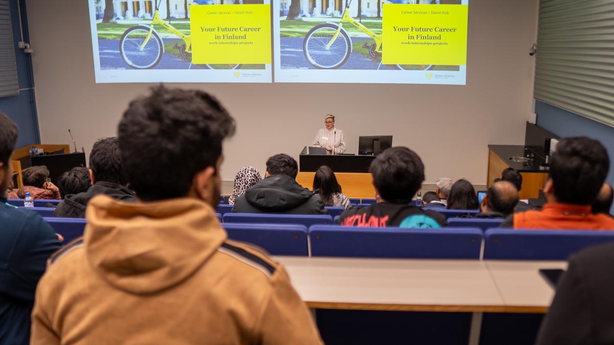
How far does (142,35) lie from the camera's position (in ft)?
25.6

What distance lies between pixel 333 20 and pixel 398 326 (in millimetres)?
6310

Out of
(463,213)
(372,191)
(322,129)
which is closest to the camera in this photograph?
(463,213)

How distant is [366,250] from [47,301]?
1275 millimetres

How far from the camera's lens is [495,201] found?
327 centimetres

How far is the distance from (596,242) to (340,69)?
240 inches

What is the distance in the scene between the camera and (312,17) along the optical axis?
7484 millimetres

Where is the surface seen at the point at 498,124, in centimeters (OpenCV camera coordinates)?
(300, -75, 762)

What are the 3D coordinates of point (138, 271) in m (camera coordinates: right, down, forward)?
(-0.28, 0.16, 0.80)

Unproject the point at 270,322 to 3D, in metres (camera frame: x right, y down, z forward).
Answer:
(-0.06, 0.26, 0.83)

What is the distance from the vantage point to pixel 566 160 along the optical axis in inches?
80.1

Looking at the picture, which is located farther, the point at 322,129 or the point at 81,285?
the point at 322,129

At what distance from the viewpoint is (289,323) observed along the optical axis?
840 mm

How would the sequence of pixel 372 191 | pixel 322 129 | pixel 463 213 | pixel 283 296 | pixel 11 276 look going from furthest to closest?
pixel 322 129 → pixel 372 191 → pixel 463 213 → pixel 11 276 → pixel 283 296

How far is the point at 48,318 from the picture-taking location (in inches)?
36.5

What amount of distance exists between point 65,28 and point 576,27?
756cm

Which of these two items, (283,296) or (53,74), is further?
(53,74)

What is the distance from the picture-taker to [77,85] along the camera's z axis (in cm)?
817

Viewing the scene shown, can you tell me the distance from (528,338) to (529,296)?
38cm

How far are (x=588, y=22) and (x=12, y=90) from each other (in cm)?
818

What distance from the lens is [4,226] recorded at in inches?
52.3

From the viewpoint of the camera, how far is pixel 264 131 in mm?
8047

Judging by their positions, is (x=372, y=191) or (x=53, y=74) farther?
(x=53, y=74)
